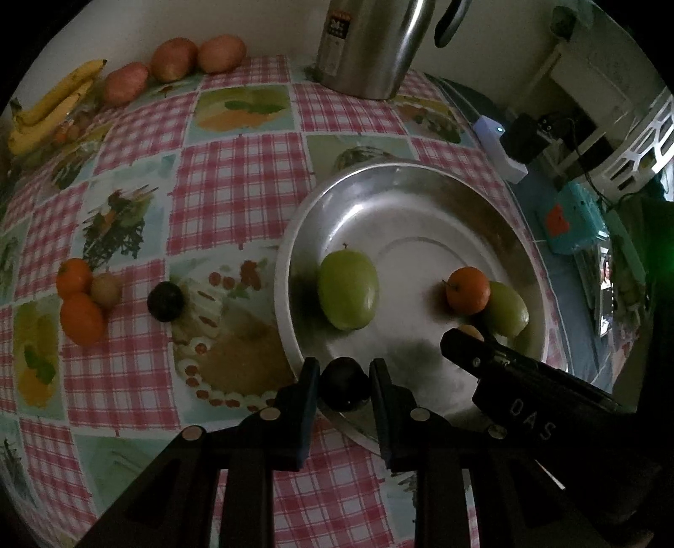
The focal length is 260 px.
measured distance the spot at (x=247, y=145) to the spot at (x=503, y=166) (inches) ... 12.5
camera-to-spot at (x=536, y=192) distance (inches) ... 11.9
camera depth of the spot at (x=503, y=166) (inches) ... 10.6
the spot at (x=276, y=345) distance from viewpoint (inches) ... 6.5
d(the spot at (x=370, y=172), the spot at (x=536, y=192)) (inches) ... 12.6
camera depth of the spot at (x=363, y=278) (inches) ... 6.0
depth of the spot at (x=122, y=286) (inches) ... 5.8
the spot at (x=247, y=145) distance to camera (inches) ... 8.1
